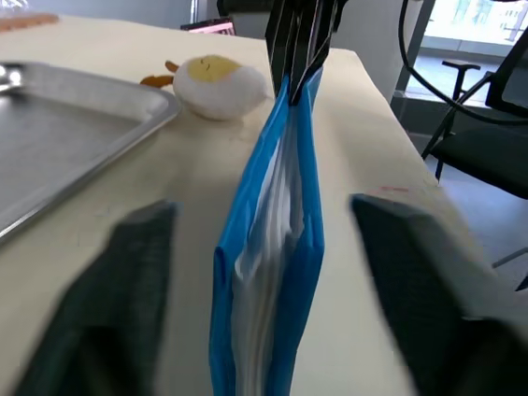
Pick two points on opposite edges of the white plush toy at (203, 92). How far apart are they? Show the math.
Actual span ~ 5.3 cm
Edge pixels: (196, 112), (216, 56)
Apparent span = sqrt((216 - 196)**2 + (112 - 56)**2) = 59 px
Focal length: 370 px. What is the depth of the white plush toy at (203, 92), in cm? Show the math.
Distance from the camera = focal length * actual span / apparent span = 370 * 5.3 / 59 = 33.2 cm
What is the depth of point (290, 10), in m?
0.198
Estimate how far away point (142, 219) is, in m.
0.086
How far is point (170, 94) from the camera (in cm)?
31.4
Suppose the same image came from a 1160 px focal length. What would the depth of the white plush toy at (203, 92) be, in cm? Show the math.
Distance from the camera = focal length * actual span / apparent span = 1160 * 5.3 / 59 = 104.2 cm
